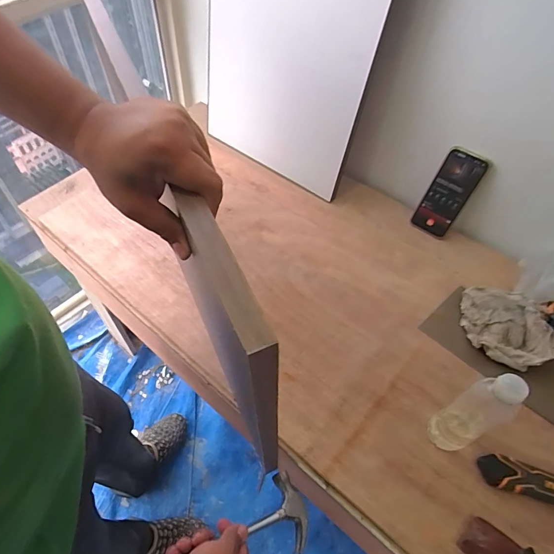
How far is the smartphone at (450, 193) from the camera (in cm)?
77.0
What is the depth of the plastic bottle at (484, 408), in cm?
50.7
